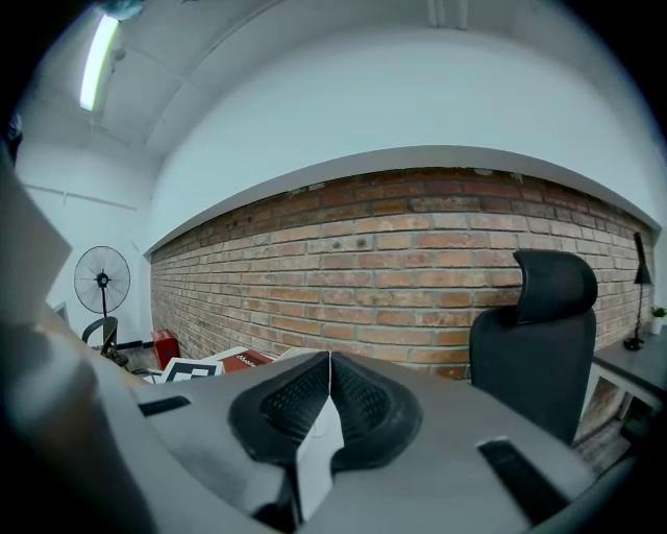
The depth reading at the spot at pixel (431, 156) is 13.2 inches.
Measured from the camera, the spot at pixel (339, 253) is 20.3 inches away.
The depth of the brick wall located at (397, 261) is 17.7 inches.
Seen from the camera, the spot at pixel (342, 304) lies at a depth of 19.8 inches.
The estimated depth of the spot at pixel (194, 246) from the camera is 34.9 inches.
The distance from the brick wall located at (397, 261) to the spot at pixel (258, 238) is 22.3 inches.
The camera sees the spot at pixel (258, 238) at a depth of 25.5 inches.
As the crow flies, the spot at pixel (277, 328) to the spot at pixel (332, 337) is 9.3 inches.
